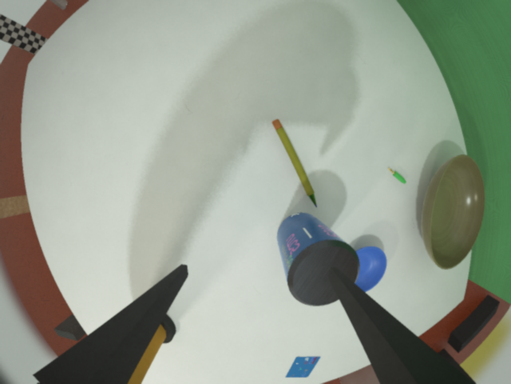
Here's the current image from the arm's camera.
> Teleop check — nudging the hand 10 in forward, would it still be short of the pen at pixel <295, 160>? Return JSON.
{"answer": false}
> Tell me which is closer to the gripper: the bowl at pixel <453, 211> or the can at pixel <314, 258>. Return JSON.
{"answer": "can"}
> Check which is nearer my gripper tips — the card at pixel <303, 366> or the plug at pixel <398, 176>. Return JSON.
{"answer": "plug"}
